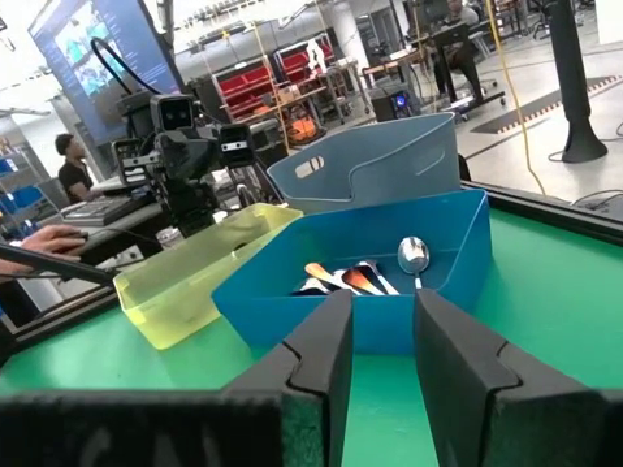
Tell me the distance from the camera to the spoon at (414, 253). Measure in centimeters.
about 47.3 cm
sideways offset the spoon at (414, 253) vs gripper
Measure in centimeters.
right: 7.5 cm
